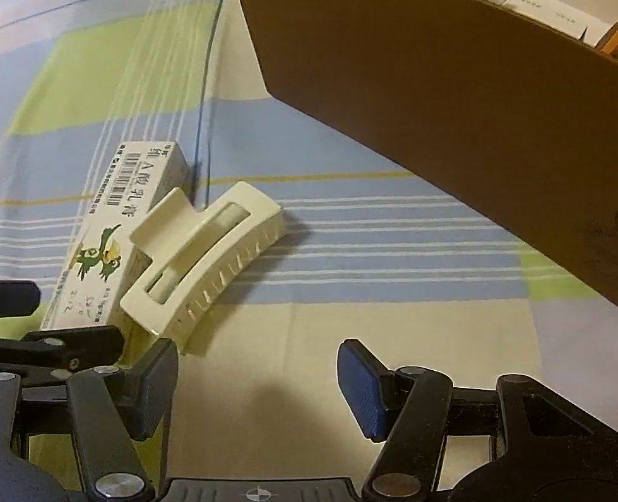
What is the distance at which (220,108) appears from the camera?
29.8 centimetres

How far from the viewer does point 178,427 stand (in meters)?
0.20

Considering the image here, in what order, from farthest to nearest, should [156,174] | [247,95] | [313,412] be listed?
[247,95] → [156,174] → [313,412]

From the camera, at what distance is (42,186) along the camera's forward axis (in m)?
0.29

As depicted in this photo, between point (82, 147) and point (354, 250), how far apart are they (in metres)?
0.20

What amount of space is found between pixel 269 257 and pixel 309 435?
9.0cm

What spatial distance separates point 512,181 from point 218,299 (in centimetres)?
14.8

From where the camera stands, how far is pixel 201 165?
27.3 cm

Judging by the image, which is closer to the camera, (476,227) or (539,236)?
(539,236)

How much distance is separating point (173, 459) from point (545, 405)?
0.16m

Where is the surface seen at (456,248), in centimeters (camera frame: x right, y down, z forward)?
(7.3, -0.1, 22.5)

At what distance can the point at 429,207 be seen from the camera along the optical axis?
0.24 metres

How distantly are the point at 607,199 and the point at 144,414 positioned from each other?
0.17m

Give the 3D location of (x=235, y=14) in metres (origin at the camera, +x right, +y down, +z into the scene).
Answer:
(-0.057, -0.198, 0.357)

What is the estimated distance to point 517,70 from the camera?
5.85 inches

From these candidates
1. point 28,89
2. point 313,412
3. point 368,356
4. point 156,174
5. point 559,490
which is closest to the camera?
point 559,490

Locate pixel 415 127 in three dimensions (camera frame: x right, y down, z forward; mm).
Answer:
(52, -59, 219)

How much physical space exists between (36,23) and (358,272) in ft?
1.52

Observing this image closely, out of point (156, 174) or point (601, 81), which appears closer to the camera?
point (601, 81)

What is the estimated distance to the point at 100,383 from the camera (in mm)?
85

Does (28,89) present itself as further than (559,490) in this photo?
Yes

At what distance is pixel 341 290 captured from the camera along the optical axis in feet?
0.73

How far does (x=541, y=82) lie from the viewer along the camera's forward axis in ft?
0.47
